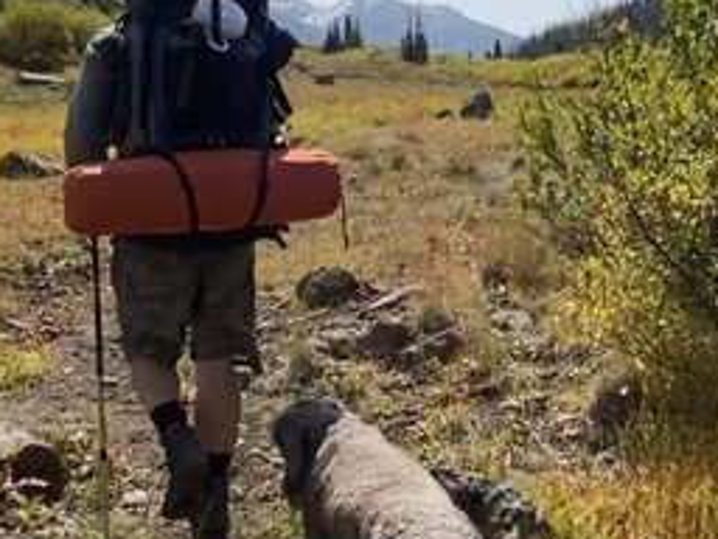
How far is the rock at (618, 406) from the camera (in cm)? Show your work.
Edge pixels: (627, 370), (599, 442)
Actual size ≈ 37.8 cm
Apparent size = sqrt((627 - 599)^2 + (442 - 370)^2) = 77 px
Focal length ≈ 1100 px
Depth = focal length * actual size / apparent size = 1100 * 37.8 / 77 = 540.0 cm
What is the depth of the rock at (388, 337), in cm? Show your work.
Edge pixels: (355, 339), (413, 339)
Actual size ≈ 36.1 cm
Apparent size = 413 - 355 = 58 px
Depth = focal length * actual size / apparent size = 1100 * 36.1 / 58 = 684.7 cm
